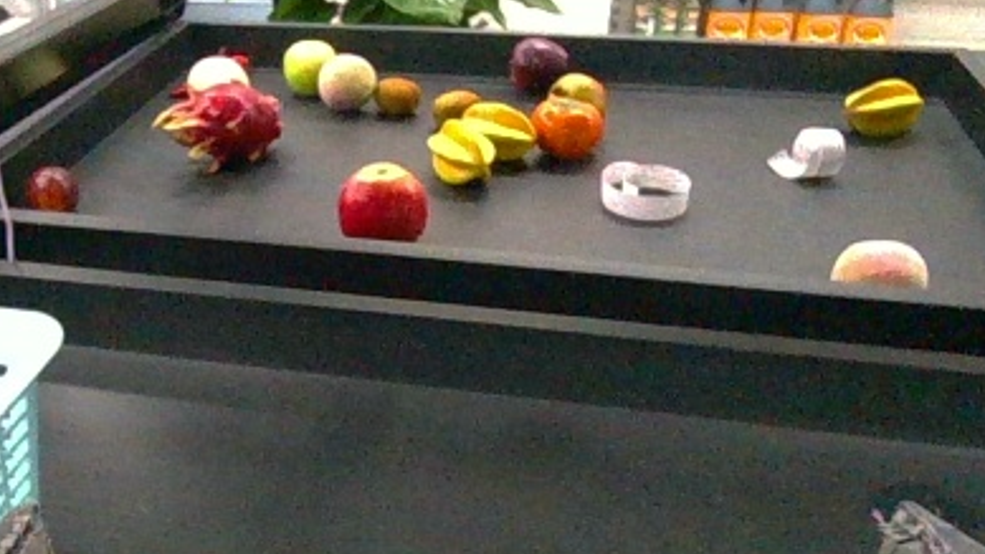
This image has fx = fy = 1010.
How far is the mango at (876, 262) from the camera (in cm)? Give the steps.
Actual size ≈ 7.2 cm
Endpoints: (837, 260), (925, 266)
Apparent size = √((925 − 837)² + (266 − 260)²) = 88 px
Distance from the camera = focal length × actual size ÷ apparent size = 1010 × 7.2 ÷ 88 = 82.6 cm
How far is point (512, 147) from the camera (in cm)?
119.8
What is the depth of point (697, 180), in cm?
114.3
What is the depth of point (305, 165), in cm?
121.7
